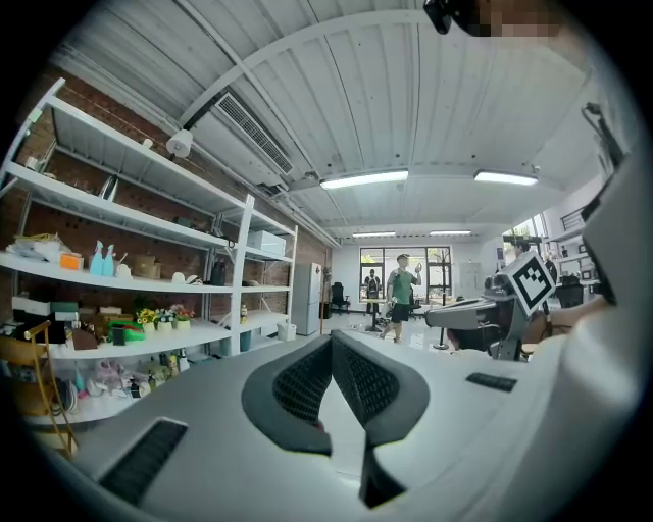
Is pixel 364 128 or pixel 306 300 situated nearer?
pixel 364 128

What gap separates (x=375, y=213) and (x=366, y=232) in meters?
0.724

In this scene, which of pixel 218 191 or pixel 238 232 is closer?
pixel 218 191

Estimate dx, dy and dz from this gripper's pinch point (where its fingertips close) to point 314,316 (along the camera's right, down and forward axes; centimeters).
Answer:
(-28.1, 118.8, 314.9)

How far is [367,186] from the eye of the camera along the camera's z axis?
8.748 ft

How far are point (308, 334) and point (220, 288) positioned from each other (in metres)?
2.264

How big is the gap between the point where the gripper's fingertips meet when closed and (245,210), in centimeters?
168.1

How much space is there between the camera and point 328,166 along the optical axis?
2.193m

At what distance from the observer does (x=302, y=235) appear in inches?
157.83

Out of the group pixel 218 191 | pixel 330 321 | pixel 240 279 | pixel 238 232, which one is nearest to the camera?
pixel 218 191

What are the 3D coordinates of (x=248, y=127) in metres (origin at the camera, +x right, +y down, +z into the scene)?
(-0.826, -1.389, 1.219)

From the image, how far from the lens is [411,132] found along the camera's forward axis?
136.9cm

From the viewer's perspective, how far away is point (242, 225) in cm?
142.1

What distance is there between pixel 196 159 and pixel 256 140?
32.02 inches

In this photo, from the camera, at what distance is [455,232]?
3551mm

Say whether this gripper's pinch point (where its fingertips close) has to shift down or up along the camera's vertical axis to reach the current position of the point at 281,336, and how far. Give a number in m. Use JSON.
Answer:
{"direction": "down", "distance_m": 1.158}

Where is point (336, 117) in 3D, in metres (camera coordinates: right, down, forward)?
(0.100, -1.595, 1.363)

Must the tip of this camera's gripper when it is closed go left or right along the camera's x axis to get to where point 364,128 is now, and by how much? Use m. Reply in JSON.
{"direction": "right", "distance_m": 0.437}

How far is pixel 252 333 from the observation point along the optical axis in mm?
2252

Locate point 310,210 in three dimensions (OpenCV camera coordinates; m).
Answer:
(-0.423, -1.266, 3.822)

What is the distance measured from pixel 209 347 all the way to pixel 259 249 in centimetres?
138.8

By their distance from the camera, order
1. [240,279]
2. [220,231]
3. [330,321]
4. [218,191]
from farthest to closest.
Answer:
[330,321]
[220,231]
[240,279]
[218,191]

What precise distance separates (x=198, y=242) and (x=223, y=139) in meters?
1.153

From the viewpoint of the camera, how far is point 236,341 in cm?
129.6

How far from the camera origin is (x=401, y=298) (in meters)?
2.595

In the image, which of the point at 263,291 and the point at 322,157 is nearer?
the point at 263,291

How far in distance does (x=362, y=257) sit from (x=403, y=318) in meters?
3.726
